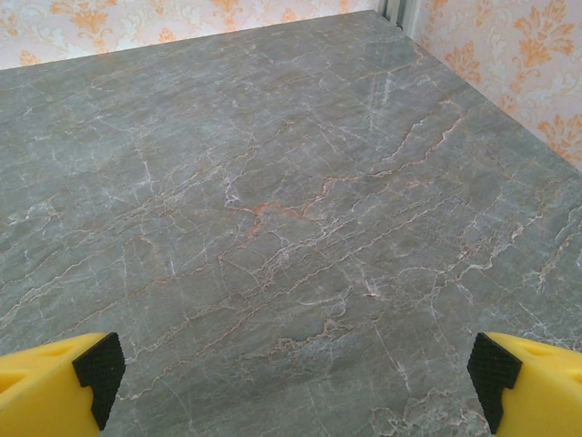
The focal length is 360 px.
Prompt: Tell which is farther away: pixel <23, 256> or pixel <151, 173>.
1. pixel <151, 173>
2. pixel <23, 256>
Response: 1.

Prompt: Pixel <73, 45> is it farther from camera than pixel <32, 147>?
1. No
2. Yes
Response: 2.

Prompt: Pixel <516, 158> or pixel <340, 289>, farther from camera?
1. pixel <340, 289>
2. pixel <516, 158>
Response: 2.

